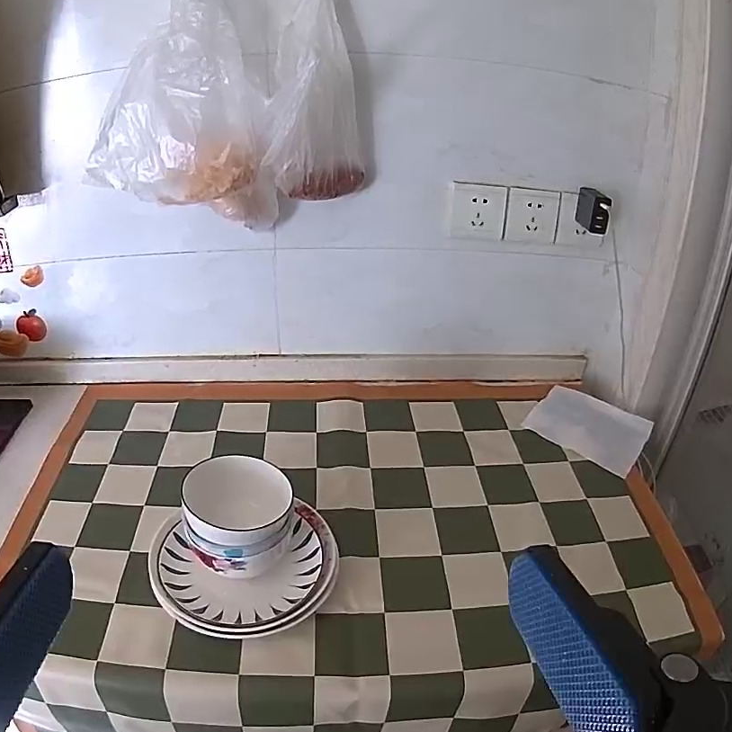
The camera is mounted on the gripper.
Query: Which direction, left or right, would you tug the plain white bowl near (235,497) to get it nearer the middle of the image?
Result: Right.
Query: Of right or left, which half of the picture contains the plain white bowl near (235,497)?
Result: Left.
